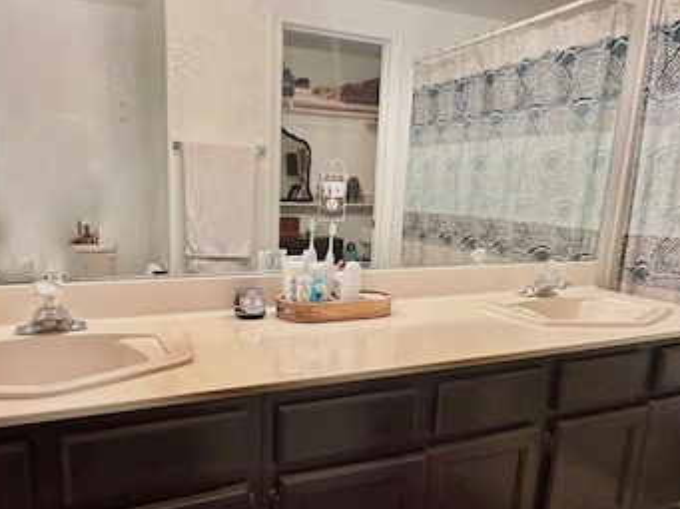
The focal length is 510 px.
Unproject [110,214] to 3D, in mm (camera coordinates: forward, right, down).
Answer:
(1368, -637, -105)

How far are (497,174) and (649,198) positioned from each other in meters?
0.58

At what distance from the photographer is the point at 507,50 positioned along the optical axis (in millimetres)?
2020

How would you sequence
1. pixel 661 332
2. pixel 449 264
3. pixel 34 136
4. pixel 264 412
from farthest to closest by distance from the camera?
pixel 449 264, pixel 661 332, pixel 34 136, pixel 264 412

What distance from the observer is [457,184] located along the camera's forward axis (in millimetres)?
2003

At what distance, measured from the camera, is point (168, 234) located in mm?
1451

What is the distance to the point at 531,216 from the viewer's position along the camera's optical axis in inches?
84.8

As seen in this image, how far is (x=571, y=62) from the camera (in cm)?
210

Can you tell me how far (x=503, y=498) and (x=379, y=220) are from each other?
0.94 meters

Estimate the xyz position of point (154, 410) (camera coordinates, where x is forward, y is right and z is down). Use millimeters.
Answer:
(927, -359, 301)

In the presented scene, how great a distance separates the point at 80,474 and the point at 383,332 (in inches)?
33.2

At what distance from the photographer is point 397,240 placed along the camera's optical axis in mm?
1850

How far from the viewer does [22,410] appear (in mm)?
812

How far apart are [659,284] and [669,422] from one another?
58 cm

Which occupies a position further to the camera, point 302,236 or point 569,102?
point 569,102

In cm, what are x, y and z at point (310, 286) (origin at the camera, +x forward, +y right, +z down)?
(153, -10, 10)

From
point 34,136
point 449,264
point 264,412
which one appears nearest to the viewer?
point 264,412

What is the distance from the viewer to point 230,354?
1.17 meters

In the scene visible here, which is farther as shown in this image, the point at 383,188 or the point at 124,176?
the point at 383,188

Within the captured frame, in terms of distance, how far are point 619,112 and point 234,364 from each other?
1900mm

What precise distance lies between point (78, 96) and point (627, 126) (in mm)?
2034

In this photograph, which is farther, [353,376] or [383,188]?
[383,188]

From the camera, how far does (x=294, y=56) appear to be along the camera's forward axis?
157cm
